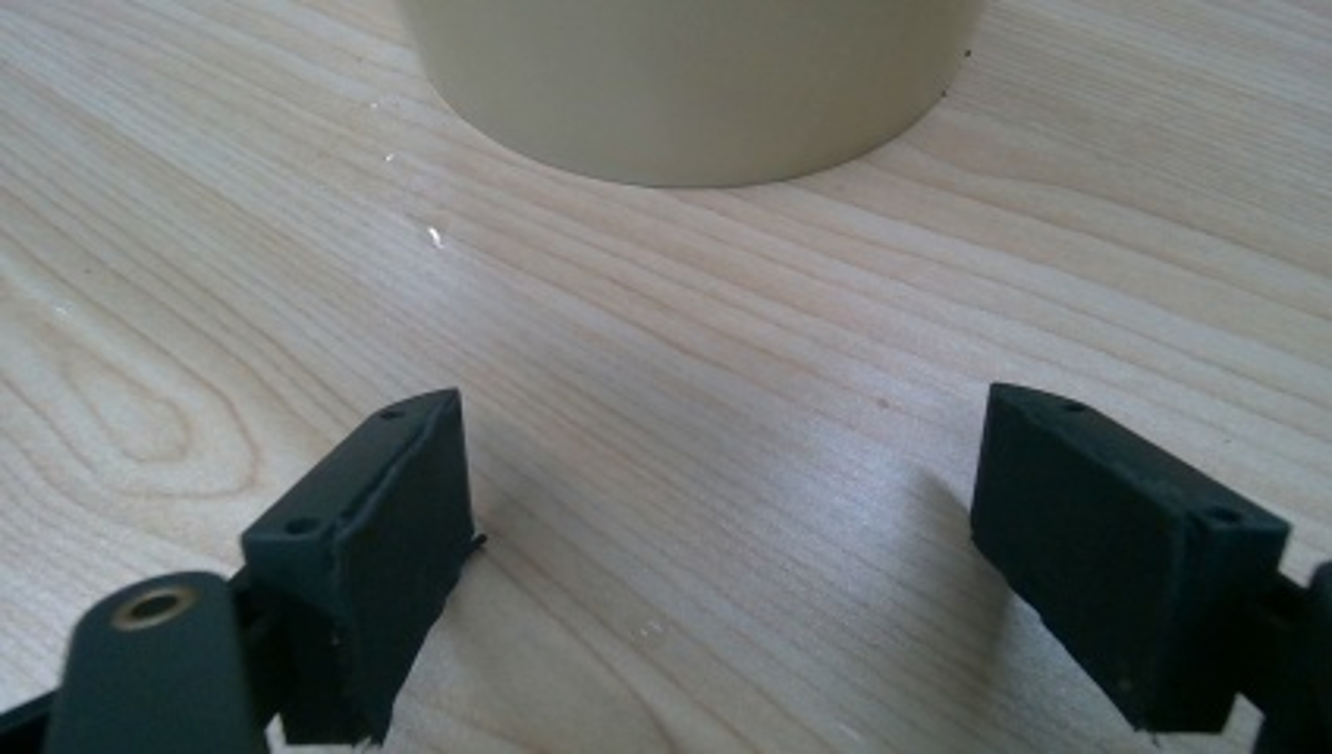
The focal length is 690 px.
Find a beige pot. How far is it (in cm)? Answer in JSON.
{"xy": [658, 92], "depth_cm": 11.8}
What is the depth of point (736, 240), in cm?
13.0
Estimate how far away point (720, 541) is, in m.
0.102
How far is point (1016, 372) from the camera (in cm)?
11.6
